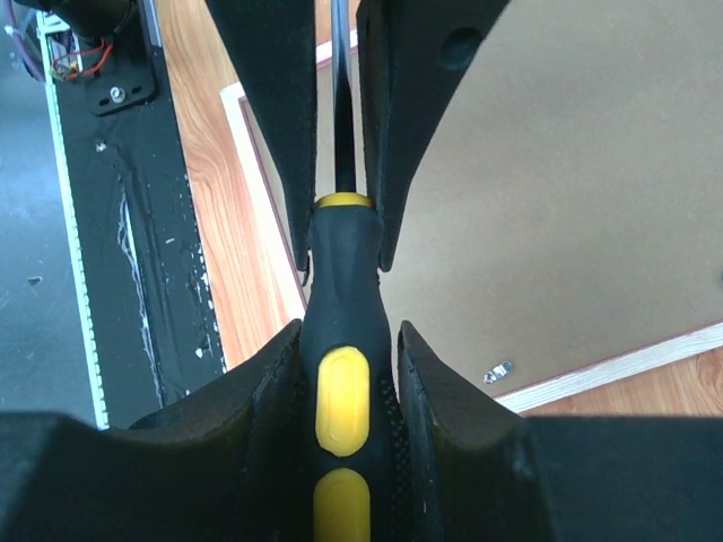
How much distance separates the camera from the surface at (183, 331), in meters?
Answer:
0.425 m.
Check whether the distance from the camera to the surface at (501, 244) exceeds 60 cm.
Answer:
No.
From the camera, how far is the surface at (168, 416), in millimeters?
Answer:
79 mm.
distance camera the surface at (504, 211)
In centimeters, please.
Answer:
37.3 cm.
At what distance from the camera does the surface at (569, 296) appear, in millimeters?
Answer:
356 mm.
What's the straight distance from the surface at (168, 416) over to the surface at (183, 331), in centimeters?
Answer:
36.9 cm.
